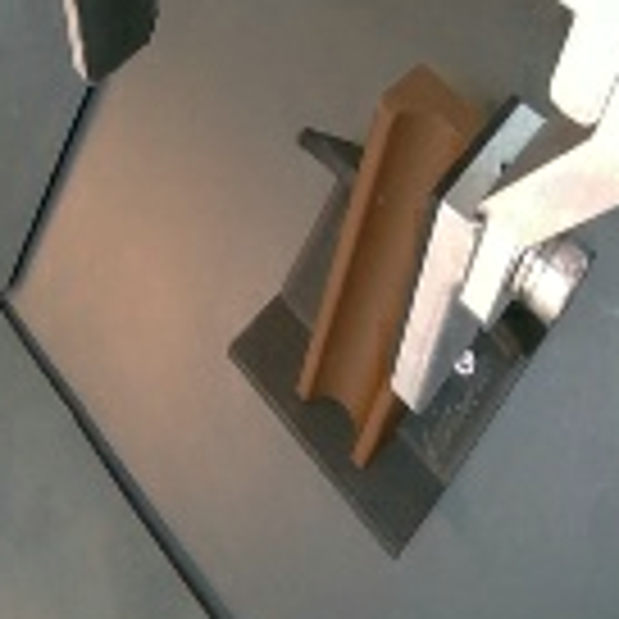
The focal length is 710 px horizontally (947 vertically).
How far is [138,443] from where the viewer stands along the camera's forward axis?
1.504ft

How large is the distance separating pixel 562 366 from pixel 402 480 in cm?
8.7

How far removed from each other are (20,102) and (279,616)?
295 mm

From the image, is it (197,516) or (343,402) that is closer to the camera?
(343,402)

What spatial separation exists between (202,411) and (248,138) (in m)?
0.128

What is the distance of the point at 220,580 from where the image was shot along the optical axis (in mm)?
439

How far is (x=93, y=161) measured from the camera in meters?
0.461

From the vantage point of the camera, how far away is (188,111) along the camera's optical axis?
43.0 cm

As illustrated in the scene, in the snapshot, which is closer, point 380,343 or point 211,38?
point 380,343

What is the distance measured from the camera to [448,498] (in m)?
0.380

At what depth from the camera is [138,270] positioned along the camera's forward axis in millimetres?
451

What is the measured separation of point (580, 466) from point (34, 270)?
1.177 ft

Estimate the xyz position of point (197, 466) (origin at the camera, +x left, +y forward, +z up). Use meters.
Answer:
(0.070, 0.440, -0.074)

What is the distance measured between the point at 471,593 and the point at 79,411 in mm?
270

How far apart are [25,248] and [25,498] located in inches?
5.34

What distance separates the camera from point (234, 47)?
1.361ft

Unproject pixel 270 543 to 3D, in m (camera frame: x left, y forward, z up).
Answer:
(0.024, 0.423, -0.105)

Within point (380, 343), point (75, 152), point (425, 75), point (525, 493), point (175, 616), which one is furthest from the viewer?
point (75, 152)

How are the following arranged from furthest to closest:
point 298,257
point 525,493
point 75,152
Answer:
1. point 75,152
2. point 298,257
3. point 525,493

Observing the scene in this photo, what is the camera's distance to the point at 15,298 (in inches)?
19.51

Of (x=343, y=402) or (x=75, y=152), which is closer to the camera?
(x=343, y=402)

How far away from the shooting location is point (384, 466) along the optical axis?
372 millimetres

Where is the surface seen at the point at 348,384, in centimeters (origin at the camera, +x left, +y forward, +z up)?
(-1.9, 37.1, -2.9)
